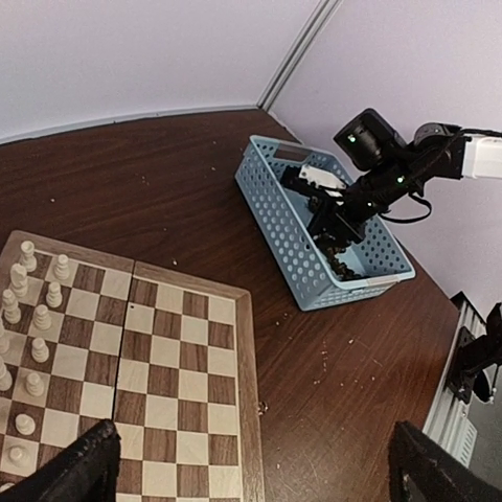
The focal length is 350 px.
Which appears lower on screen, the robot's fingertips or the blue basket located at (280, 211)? The robot's fingertips.
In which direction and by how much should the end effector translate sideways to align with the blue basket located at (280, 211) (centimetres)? Right 3.5 centimetres.
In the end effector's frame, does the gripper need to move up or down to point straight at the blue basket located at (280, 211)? Down.
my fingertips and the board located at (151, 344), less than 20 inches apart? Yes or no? Yes.
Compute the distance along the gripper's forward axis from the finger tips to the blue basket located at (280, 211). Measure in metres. ~0.417 metres.
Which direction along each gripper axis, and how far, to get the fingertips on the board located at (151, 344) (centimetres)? Left 10.1 centimetres, down 12.0 centimetres, forward 19.9 centimetres.
